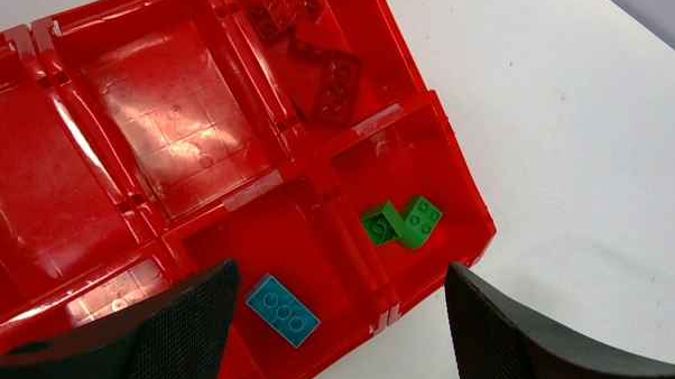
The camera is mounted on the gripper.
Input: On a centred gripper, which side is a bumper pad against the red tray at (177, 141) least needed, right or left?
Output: right
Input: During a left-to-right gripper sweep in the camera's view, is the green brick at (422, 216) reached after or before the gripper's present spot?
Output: after
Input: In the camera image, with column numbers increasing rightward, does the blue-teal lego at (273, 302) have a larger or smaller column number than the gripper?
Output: smaller
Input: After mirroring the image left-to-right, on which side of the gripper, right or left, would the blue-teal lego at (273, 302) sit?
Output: right
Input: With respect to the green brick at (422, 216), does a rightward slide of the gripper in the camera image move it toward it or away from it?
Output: toward it
